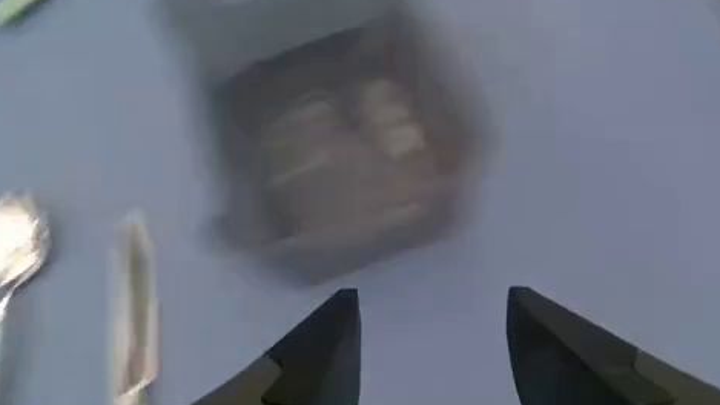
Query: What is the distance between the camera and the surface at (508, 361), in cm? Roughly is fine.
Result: 25 cm
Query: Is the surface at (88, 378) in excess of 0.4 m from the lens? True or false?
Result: false
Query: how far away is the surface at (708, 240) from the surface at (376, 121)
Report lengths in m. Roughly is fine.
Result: 0.21 m
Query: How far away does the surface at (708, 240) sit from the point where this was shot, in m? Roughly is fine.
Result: 0.26 m
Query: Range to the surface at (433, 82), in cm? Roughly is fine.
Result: 34 cm
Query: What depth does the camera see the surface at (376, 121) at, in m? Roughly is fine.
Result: 0.33 m
